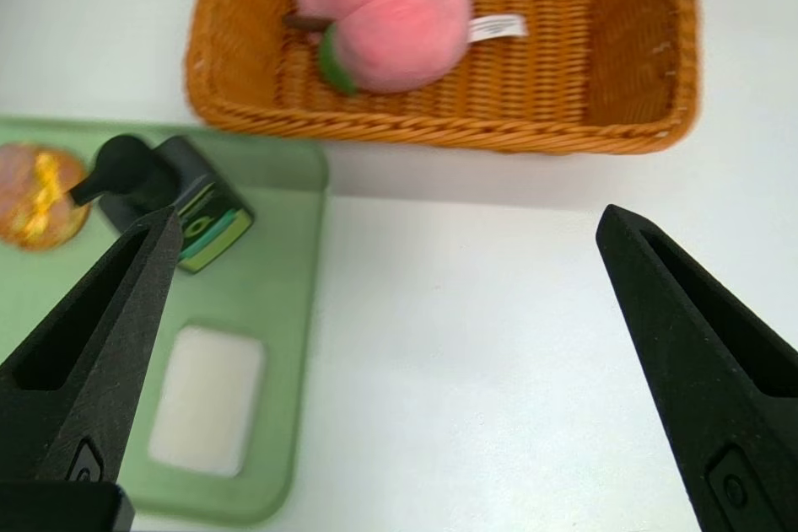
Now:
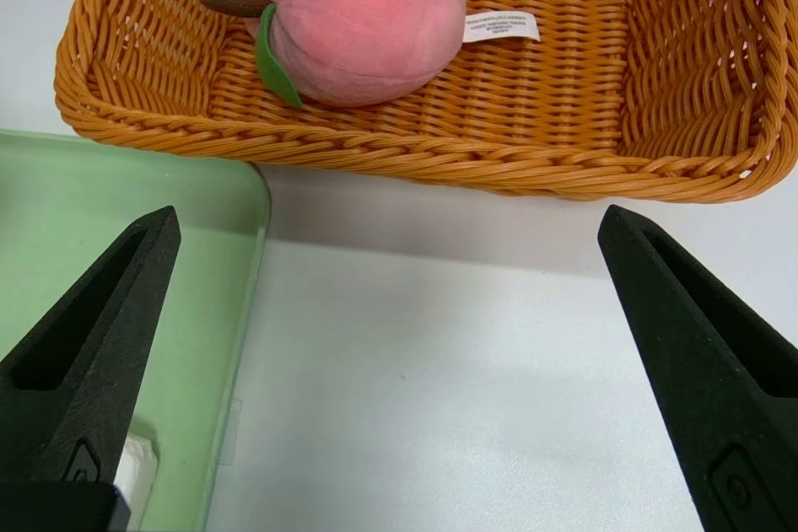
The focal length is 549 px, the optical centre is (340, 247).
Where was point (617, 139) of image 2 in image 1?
[584, 108]
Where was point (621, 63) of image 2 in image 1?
[586, 51]
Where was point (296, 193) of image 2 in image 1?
[348, 159]
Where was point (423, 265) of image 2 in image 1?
[446, 207]
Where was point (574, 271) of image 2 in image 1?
[555, 206]
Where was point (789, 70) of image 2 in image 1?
[691, 64]
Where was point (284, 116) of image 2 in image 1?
[336, 101]
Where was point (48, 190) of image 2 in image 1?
hidden
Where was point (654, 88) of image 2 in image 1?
[609, 70]
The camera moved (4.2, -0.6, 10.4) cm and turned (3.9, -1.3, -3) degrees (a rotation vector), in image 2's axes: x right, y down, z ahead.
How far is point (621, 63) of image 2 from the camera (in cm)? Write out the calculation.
In image 1: (586, 51)
Lens distortion: small
With the camera's turn undone = (586, 51) rotated by (-3.9, 1.3, 3) degrees = (605, 104)
Parallax in y = 104 - 63 = 41 px
Pixels from centre = 104 - 247 = -143 px
Depth = (focal length × move down - pixels from centre × move ahead) / parallax = (549 × (-0.6) - (-143) × 10.4) / 41 = (-329.4 - (-1487.2)) / 41 = 1157.8 / 41 = 28.2 cm
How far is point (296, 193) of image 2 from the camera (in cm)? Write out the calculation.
In image 1: (348, 159)
Lens distortion: small
With the camera's turn undone = (348, 159) rotated by (-3.9, 1.3, 3) degrees = (364, 198)
Parallax in x = 364 - 296 = 68 px
Pixels from centre = 364 - 340 = 24 px
Depth = (focal length × move right - pixels from centre × move ahead) / parallax = (549 × 4.2 - 24 × 10.4) / 68 = (2305.8 - 249.6) / 68 = 2056.2 / 68 = 30.2 cm
